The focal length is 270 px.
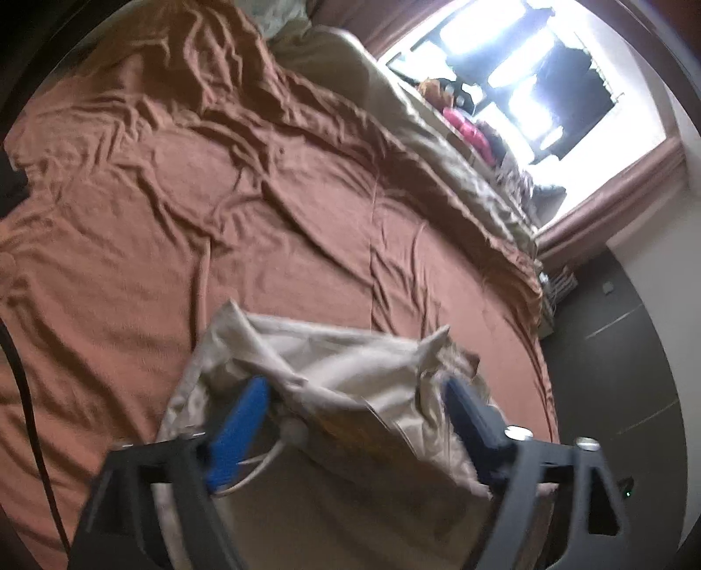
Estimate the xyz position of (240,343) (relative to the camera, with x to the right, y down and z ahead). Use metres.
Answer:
(-0.083, 0.030, 0.187)

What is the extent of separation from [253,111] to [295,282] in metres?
0.395

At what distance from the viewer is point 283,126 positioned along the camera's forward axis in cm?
44.4

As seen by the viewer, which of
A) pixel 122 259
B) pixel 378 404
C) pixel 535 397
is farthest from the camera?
pixel 535 397

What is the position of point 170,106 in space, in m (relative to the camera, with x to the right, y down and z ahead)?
(-0.307, -0.332, 0.283)

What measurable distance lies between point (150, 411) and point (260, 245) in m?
0.210

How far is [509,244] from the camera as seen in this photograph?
917mm

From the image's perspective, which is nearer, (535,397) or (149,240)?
(149,240)

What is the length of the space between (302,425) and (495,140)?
1809 mm

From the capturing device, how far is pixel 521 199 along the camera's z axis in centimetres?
154.2

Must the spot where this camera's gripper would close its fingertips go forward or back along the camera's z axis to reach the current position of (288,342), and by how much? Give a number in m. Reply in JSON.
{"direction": "forward", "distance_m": 0.103}

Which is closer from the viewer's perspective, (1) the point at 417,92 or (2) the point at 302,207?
(2) the point at 302,207

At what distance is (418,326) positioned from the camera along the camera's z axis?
15.79 inches

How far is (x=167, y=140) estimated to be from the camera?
0.259 metres

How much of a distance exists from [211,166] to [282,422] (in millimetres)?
328

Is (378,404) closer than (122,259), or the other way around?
(122,259)

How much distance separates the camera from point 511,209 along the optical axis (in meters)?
1.455

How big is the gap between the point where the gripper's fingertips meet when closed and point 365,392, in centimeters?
14.1

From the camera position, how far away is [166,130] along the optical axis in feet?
0.871

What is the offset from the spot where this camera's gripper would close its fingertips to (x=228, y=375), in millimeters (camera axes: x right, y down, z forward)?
(-88, 17, 43)

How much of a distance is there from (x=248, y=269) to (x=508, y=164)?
1744 millimetres

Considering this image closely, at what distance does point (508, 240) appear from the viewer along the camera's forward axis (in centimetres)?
91.5

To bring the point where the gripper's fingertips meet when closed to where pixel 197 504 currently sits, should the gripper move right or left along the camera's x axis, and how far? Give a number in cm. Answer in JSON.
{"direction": "left", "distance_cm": 3.4}

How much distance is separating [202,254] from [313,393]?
7.02 inches

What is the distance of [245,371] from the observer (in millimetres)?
176

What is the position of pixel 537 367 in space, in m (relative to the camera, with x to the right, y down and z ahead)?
(0.609, 0.212, 0.711)

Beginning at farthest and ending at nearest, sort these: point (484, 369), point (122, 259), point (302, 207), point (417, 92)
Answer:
1. point (417, 92)
2. point (484, 369)
3. point (302, 207)
4. point (122, 259)
